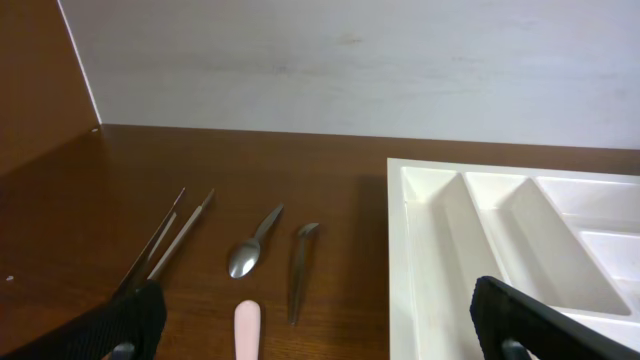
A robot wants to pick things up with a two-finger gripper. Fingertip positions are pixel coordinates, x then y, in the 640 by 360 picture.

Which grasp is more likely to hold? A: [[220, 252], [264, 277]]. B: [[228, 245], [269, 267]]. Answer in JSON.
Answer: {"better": "B", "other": "slips"}

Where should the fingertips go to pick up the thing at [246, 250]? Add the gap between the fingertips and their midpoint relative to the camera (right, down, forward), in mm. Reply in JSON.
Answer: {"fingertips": [[225, 247], [272, 264]], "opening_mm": 60, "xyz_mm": [-77, 80, 345]}

